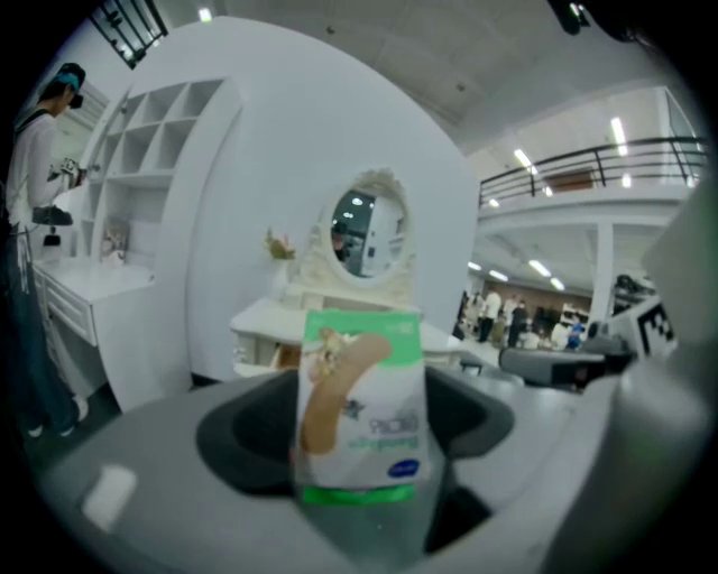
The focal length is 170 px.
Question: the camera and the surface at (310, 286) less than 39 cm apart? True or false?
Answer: false

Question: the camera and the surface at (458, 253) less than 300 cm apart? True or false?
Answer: true

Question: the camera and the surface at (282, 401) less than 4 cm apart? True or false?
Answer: false

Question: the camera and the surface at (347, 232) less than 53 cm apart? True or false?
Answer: false

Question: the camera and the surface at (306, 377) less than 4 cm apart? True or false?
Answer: false

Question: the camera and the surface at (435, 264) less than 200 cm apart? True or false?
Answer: true

